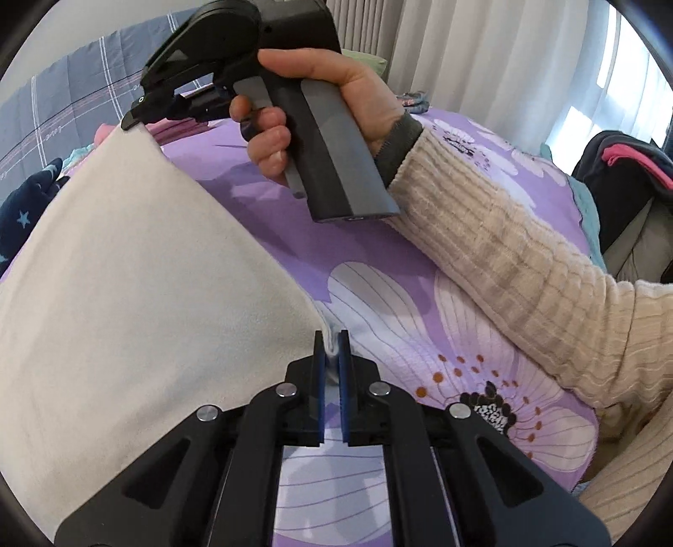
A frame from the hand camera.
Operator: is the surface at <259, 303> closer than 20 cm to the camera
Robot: Yes.
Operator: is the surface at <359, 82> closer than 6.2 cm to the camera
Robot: No.
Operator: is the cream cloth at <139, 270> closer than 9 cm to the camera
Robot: No.
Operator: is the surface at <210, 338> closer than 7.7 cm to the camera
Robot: No.
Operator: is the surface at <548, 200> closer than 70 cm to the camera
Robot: Yes.
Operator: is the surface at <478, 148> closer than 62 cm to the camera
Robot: Yes.
